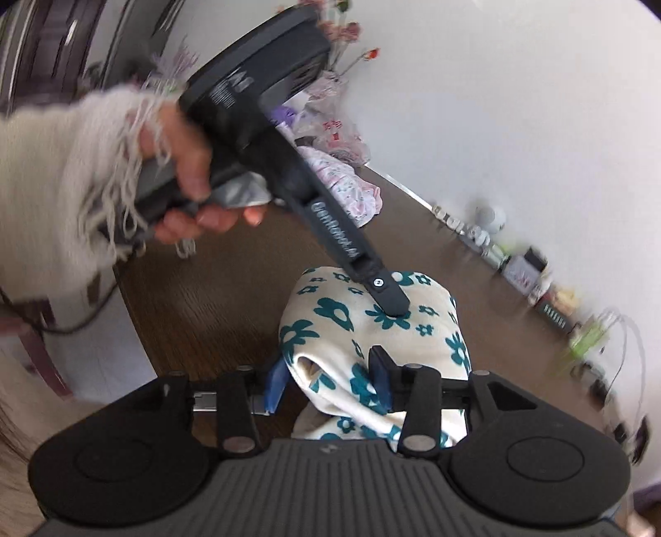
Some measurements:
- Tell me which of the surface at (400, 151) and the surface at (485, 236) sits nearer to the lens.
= surface at (485, 236)
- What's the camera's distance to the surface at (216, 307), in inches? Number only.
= 9
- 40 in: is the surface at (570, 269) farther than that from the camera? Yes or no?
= no
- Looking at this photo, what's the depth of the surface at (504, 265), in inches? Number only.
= 26
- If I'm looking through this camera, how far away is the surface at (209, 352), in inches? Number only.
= 8
